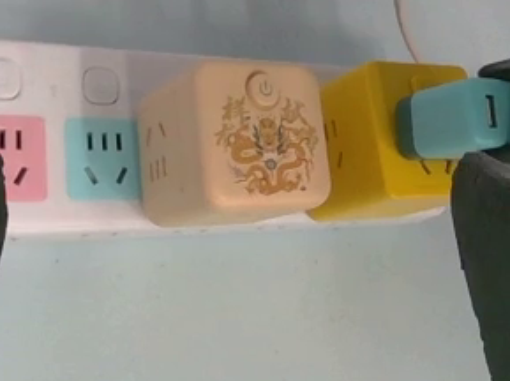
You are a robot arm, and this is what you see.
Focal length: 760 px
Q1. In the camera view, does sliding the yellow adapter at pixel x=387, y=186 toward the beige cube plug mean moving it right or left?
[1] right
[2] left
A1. [2]

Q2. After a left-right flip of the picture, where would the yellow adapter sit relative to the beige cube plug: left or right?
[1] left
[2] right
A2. [1]

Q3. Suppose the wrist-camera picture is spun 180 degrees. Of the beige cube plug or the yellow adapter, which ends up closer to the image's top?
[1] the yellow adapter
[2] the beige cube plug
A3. [1]

